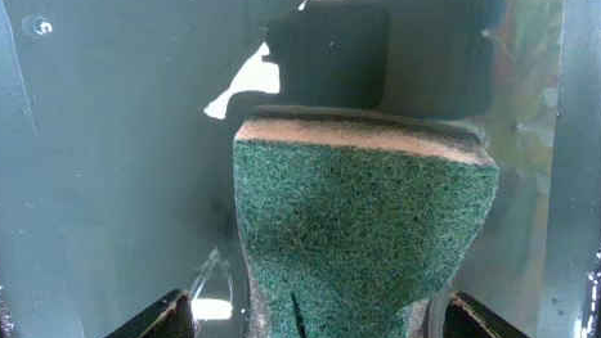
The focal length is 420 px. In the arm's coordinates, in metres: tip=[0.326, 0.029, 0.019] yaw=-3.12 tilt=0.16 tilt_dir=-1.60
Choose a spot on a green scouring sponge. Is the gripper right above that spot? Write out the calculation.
Green scouring sponge: at (358, 239)
Spot straight below the gripper: (316, 313)
Error right in the image ≈ 0.007 m
Error up in the image ≈ 0.021 m
Image right, in the arm's axes = (cos(yaw), sin(yaw)) = (cos(-3.12), sin(-3.12)) = (-1.000, -0.022)
Image up, in the arm's axes = (-sin(yaw), cos(yaw)) = (0.022, -1.000)
Move = error right × image right + error up × image up = 0.007 × (-1.000, -0.022) + 0.021 × (0.022, -1.000) = (-0.007, -0.021) m
Goal = tip + move = (0.326, 0.029) + (-0.007, -0.021) = (0.319, 0.008) m
Distance to move = √((-0.007)² + (-0.021)²) = 0.022 m
Lined up (within 0.02 m)? 0.022 ≥ 0.02, so no
